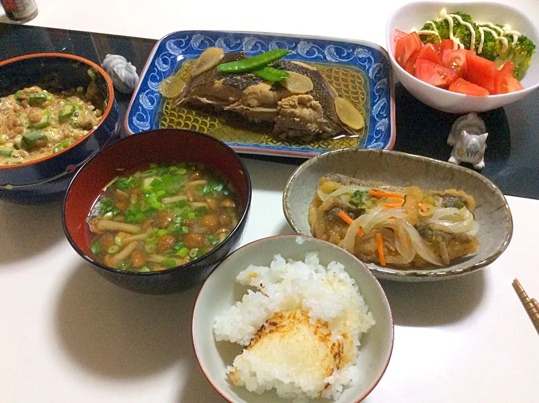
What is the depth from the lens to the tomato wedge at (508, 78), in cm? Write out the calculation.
Opposite edges: (508, 61), (508, 93)
Physical size across the view ~ 2.9 cm
Apparent size = 93 - 61 = 32 px
Focal length ~ 490 px
Distance from the camera = focal length * physical size / apparent size = 490 * 2.9 / 32 = 44.4 cm
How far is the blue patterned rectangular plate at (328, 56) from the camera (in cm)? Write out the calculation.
Opposite edges: (137, 85), (394, 106)
Physical size across the view ~ 25.7 cm
Apparent size = sqrt((394 - 137)**2 + (106 - 85)**2) = 258 px
Distance from the camera = focal length * physical size / apparent size = 490 * 25.7 / 258 = 48.8 cm
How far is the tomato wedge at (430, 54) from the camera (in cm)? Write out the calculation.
Opposite edges: (417, 57), (441, 63)
Physical size across the view ~ 2.4 cm
Apparent size = sqrt((441 - 417)**2 + (63 - 57)**2) = 25 px
Distance from the camera = focal length * physical size / apparent size = 490 * 2.4 / 25 = 47.0 cm
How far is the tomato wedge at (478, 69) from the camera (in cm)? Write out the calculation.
Opposite edges: (466, 50), (494, 93)
Physical size across the view ~ 4.8 cm
Apparent size = sqrt((494 - 466)**2 + (93 - 50)**2) = 51 px
Distance from the camera = focal length * physical size / apparent size = 490 * 4.8 / 51 = 46.1 cm
